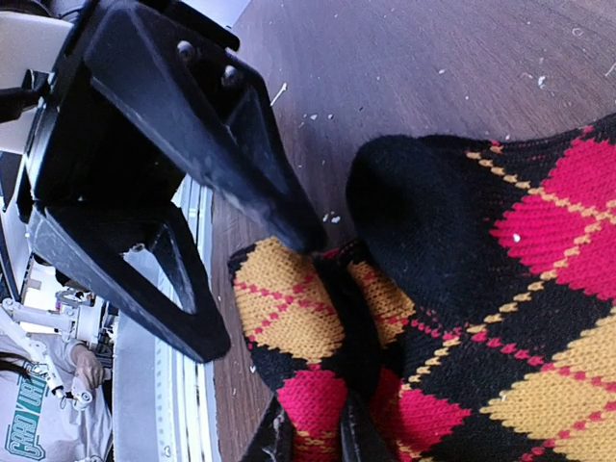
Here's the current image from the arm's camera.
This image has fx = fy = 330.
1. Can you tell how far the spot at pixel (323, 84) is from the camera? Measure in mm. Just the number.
165
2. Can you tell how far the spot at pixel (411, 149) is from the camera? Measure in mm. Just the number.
78
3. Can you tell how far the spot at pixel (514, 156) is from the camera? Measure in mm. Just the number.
71
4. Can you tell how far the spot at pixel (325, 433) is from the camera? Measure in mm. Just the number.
67
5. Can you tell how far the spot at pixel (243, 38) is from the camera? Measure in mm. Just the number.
349
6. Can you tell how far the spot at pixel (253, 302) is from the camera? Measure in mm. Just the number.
84
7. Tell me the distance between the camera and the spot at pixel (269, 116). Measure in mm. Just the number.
104
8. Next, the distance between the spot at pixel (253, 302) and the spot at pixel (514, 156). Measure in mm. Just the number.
78
